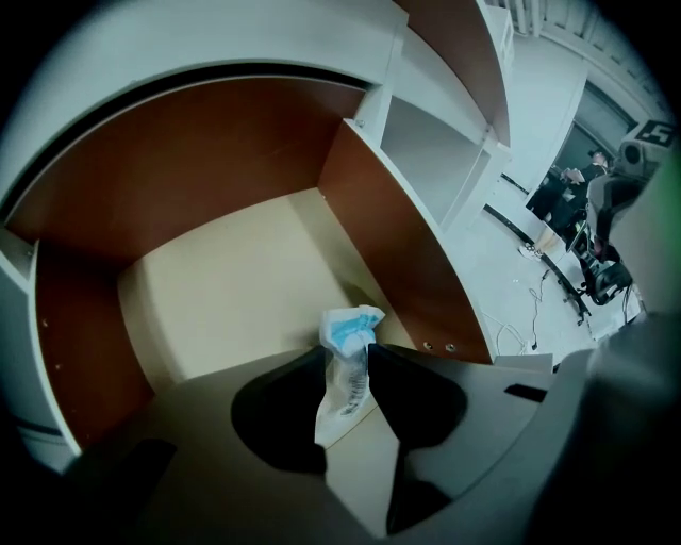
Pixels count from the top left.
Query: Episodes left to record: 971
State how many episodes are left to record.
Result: There are 971 episodes left to record.
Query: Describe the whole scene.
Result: A wide-angle view shows a dark gripper holding a small white and blue packet over an open compartment with brown sides and a pale base. White furniture surrounds the compartment. On the right, a person in dark clothes, part of a robot arm and some cables on a pale floor can be seen.
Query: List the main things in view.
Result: Gripper, small plastic packet, brown-sided open compartment, white furniture, person, robot arm, cables
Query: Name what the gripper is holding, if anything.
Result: A white and blue plastic packet
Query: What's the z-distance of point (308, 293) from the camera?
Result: Maybe 16.4 centimeters.
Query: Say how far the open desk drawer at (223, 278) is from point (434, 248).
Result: roughly 19.0 centimeters
